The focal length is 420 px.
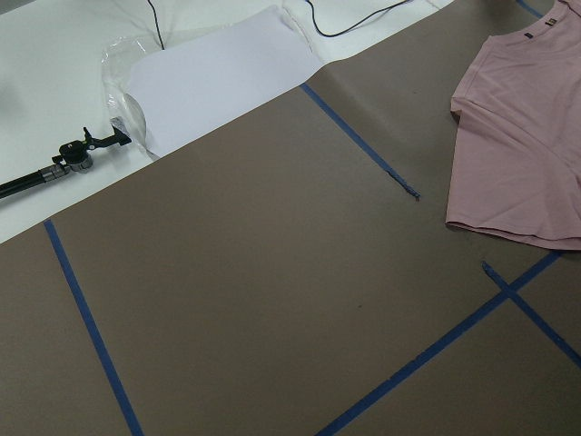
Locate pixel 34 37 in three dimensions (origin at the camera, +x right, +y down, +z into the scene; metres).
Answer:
(-0.541, -0.386, 0.887)

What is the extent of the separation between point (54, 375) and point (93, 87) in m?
0.561

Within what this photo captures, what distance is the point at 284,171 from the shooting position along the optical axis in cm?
56.3

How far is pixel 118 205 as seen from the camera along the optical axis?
0.552m

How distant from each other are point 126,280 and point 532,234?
481mm

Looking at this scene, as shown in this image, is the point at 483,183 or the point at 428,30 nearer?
the point at 483,183

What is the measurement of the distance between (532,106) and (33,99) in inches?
33.71

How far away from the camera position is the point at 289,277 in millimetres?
490

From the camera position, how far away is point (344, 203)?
0.532 m

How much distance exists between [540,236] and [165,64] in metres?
0.701

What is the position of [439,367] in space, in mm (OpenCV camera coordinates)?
(152, 150, 432)

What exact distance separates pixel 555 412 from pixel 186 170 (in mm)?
501

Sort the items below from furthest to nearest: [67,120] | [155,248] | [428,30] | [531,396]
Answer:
[67,120] > [428,30] > [155,248] > [531,396]

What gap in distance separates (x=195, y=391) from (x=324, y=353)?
13.9cm

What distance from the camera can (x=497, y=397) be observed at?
41.5 centimetres

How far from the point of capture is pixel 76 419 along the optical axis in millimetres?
428

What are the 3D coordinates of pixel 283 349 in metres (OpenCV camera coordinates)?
(-0.008, 0.137, 0.450)

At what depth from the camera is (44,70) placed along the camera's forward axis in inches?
32.92

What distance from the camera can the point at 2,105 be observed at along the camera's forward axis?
31.35 inches

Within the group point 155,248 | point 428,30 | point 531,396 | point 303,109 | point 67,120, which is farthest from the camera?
point 67,120

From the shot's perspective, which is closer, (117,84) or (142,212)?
(142,212)

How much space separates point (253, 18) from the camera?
2.831 feet

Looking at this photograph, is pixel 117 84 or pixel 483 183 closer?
pixel 483 183
